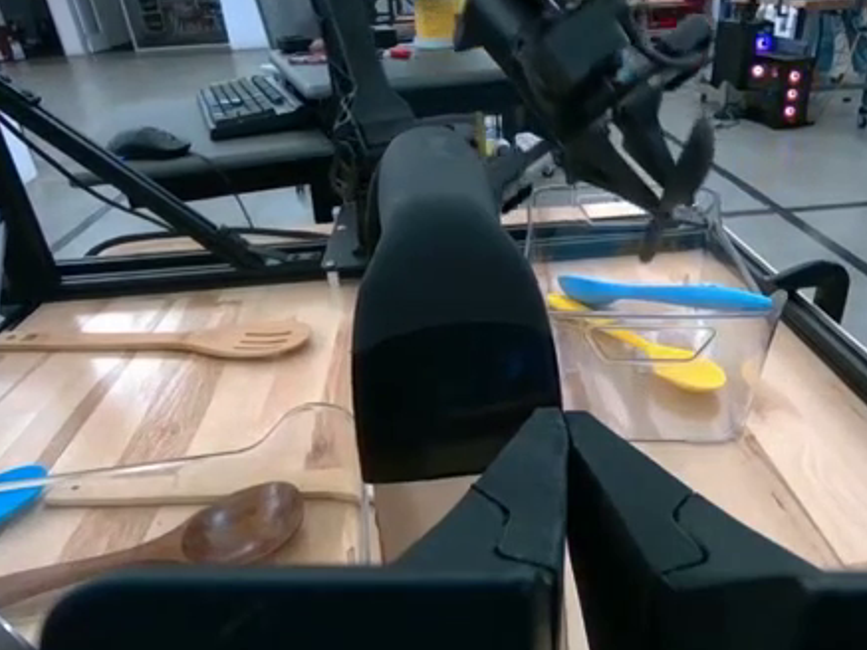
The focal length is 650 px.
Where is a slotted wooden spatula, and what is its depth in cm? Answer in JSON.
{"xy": [266, 339], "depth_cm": 57.9}
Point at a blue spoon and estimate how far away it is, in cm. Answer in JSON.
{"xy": [596, 292], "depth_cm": 55.5}
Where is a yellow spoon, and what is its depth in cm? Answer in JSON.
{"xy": [693, 375], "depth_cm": 42.6}
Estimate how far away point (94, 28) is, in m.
5.070
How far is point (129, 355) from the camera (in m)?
0.571
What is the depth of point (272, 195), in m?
1.011
